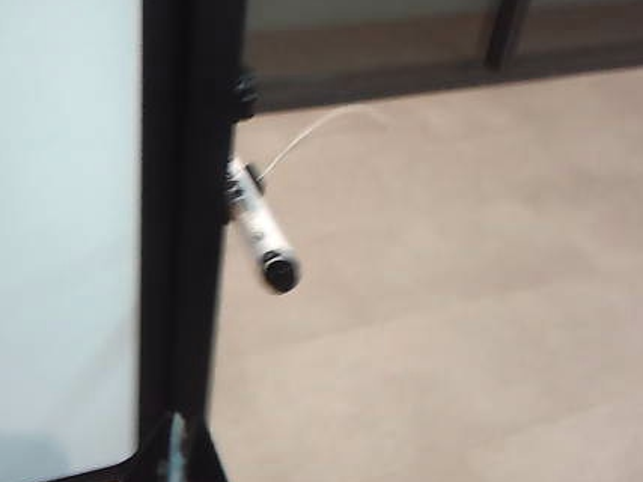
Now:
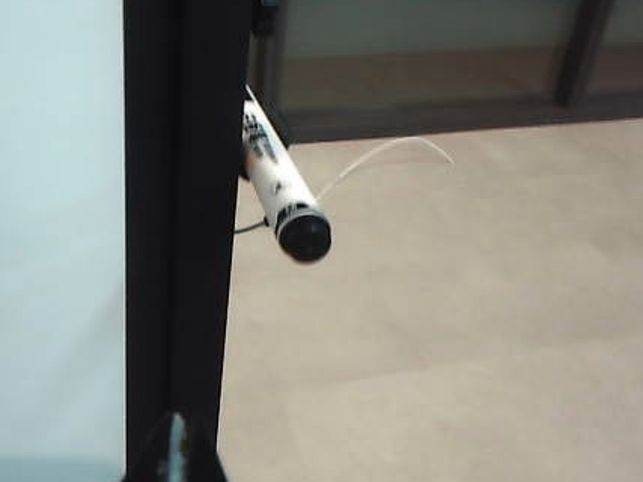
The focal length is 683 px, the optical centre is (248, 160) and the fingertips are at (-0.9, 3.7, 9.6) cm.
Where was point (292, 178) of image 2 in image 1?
[268, 228]
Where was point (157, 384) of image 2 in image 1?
[159, 384]
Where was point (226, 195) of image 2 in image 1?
[216, 241]
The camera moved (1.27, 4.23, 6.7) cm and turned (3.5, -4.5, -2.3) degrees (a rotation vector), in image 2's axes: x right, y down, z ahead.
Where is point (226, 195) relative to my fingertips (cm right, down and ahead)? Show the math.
Match in image 1: (216, 241)
Lens distortion: small
Without the rotation = (216, 241) rotated by (-3.5, 4.5, 2.3) degrees = (266, 283)
Shift in y = 283 - 195 = 88 px
Pixels from centre = 283 - 160 = 123 px
Depth = (focal length * move down - pixels from centre * move ahead) / shift = (683 * 4.23 - 123 * 6.7) / 88 = (2889.09 - 824.1) / 88 = 2064.99 / 88 = 23.5 cm
Right of the camera = (x - centre x) * depth / focal length = (226 - 248) * 23.5 / 683 = -0.8 cm
Down from the camera = (y - centre y) * depth / focal length = (195 - 160) * 23.5 / 683 = 1.2 cm
From the fingertips = (right, down, depth) - fingertips = (-0.8, 1.2, 23.5) - (-0.9, 3.7, 9.6) = (0.1, -2.5, 13.9) cm
Between the fingers? no
